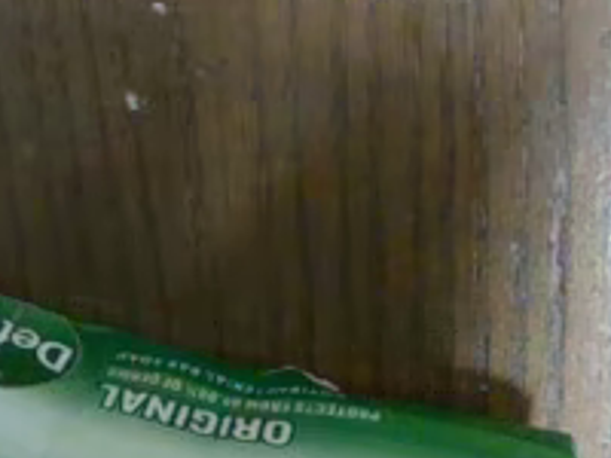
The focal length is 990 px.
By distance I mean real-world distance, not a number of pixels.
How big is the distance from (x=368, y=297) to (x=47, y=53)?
46 millimetres

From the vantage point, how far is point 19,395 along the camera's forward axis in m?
0.096

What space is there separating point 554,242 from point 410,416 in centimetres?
2.4

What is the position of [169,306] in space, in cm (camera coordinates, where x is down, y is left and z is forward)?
(0.9, 1.7, 11.9)

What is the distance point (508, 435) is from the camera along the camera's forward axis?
0.105 metres

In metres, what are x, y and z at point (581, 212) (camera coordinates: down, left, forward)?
(-0.002, -0.027, 0.111)

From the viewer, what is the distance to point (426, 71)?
108 mm

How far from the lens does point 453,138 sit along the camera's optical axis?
0.110 metres

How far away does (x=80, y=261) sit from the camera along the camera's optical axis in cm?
11.9

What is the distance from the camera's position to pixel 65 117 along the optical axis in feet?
0.373

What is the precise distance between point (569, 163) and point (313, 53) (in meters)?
0.028

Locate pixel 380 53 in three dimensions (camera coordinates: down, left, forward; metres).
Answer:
(-0.018, -0.007, 0.108)

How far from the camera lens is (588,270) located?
11.3 centimetres

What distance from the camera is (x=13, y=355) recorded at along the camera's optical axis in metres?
0.100

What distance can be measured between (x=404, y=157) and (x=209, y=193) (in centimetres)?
2.2

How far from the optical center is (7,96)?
0.373ft
